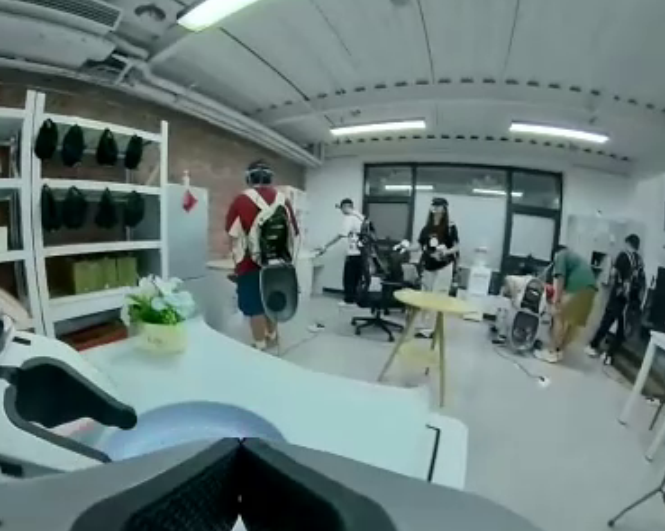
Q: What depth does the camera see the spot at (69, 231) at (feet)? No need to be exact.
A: The spot at (69, 231) sits about 5 feet away.
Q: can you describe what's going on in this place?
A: it's a bright indoor workspace with white shelves, a brick wall and long ceiling lights. several people are standing around, some wearing backpacks and headgear, and one is bending over near some equipment. in front there's a white table with a potted plant and a bluish round item close to the gripper.
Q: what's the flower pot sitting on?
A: the white table
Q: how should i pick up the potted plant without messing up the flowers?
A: grip the pot, not the petals, and keep it upright
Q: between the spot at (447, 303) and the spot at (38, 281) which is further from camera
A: The spot at (447, 303), it's more distant.
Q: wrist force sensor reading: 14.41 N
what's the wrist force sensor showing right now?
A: the wrist force sensor reads 14.41 N.
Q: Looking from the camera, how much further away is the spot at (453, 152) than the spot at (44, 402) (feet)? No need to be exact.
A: Around 15 feet deeper.
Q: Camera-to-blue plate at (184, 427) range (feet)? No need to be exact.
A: Maybe 1 foot.
